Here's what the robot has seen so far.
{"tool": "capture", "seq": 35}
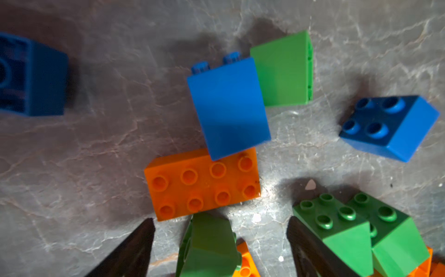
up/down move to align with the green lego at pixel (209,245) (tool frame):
0.6 cm down
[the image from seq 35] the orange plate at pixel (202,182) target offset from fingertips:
1.0 cm to the left, then 2.6 cm up, then 0.8 cm forward
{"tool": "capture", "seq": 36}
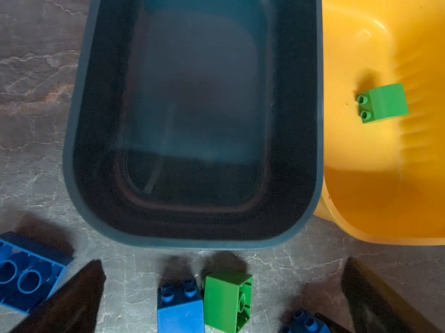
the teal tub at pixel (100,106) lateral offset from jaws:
8.5 cm to the left
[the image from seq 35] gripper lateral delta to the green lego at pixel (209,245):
0.6 cm to the left
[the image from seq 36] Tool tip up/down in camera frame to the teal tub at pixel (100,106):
up
